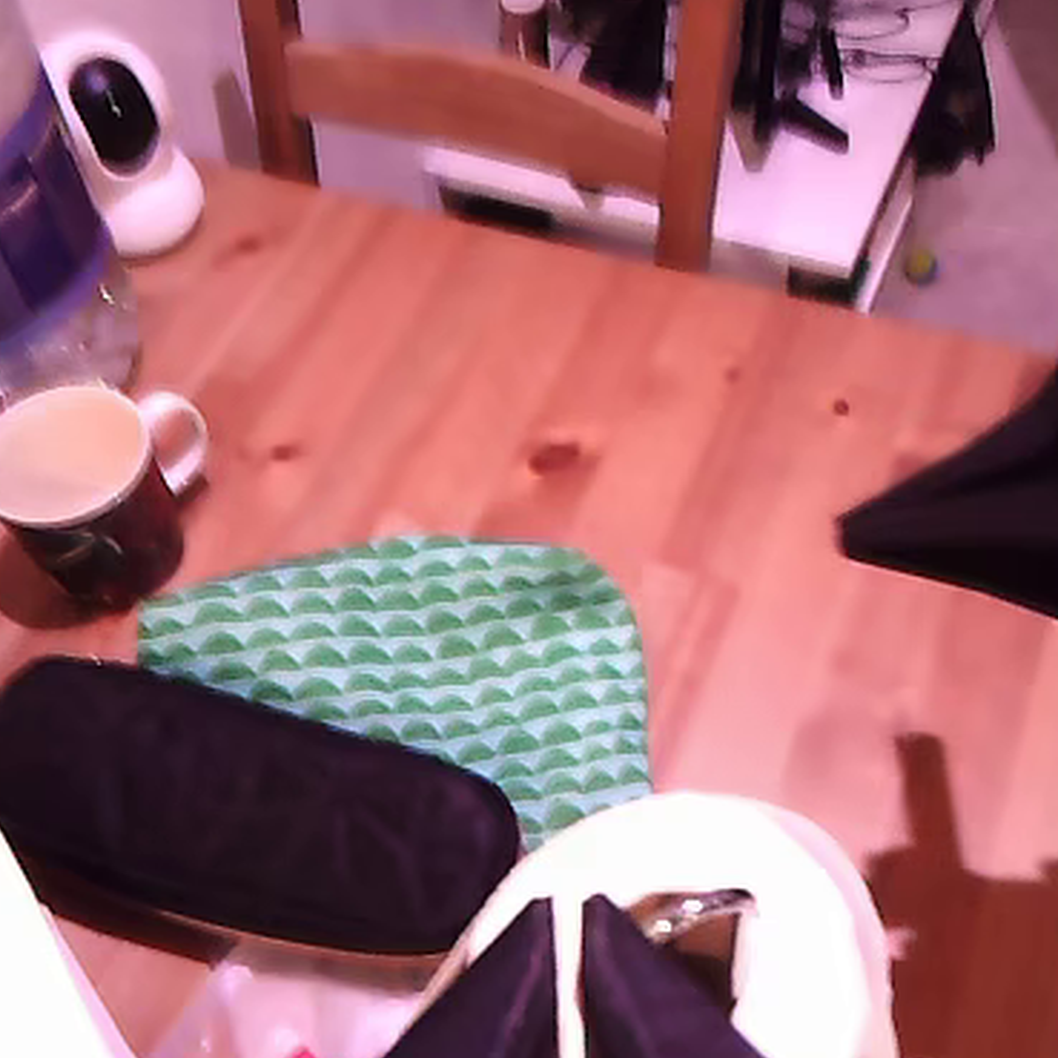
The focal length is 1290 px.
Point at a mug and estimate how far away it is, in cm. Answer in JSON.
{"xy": [81, 468], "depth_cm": 61.1}
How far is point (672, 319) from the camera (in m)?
0.73
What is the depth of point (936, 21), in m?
1.41
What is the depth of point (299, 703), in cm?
56.7
